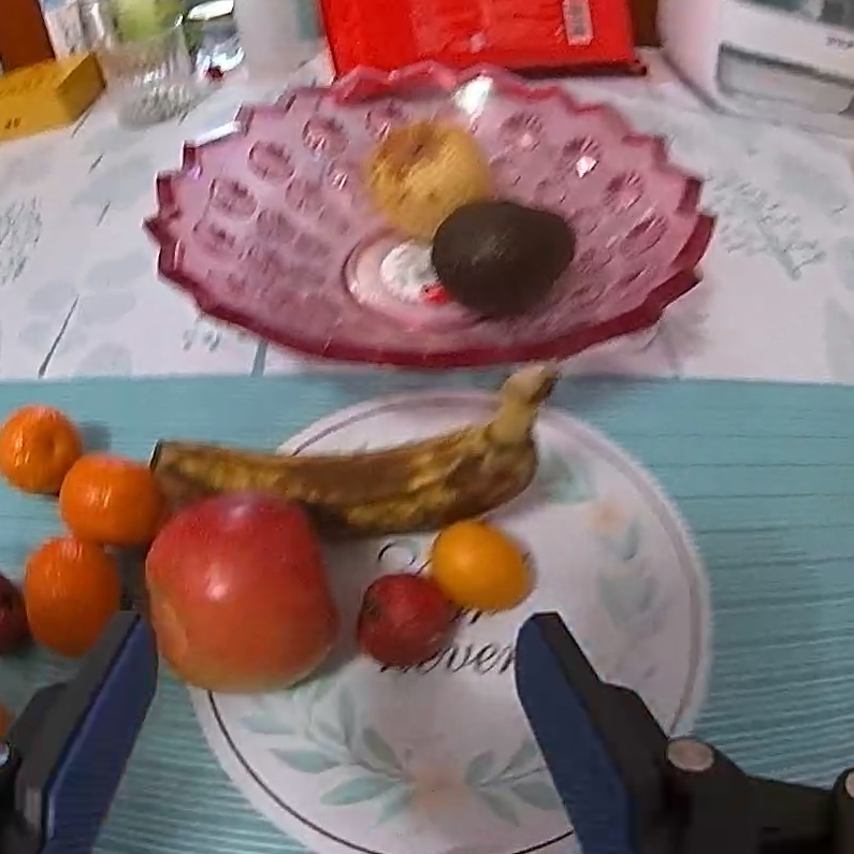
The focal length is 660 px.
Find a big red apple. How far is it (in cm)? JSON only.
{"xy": [240, 599], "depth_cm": 18.7}
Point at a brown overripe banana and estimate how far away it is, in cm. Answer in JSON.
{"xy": [431, 482], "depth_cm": 22.2}
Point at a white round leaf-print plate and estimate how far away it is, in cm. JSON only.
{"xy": [395, 773], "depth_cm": 20.4}
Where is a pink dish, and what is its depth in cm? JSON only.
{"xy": [264, 226], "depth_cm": 35.0}
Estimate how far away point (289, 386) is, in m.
0.313
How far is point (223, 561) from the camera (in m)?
0.191
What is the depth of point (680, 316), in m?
0.316
